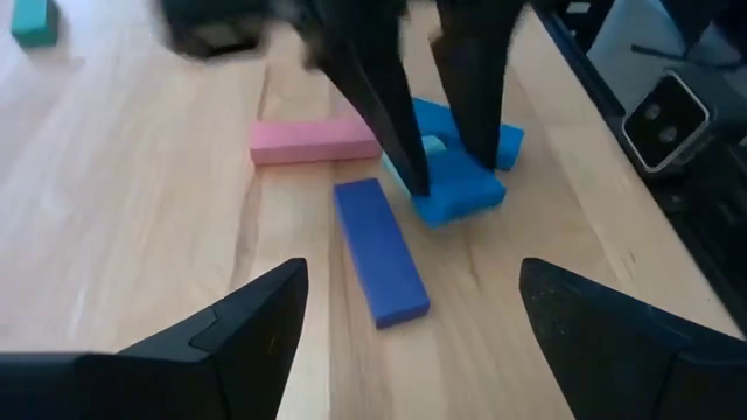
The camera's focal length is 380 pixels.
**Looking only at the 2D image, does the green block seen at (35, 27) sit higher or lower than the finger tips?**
Higher.

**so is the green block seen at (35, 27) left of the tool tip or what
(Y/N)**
Y.

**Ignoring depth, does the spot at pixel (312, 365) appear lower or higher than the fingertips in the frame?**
Lower.

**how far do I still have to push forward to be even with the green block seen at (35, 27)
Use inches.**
About 8.9 in.

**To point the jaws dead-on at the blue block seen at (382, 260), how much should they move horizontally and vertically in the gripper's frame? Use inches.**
Left 0.3 in, then down 0.9 in.

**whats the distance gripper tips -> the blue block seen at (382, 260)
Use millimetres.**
About 64 mm.

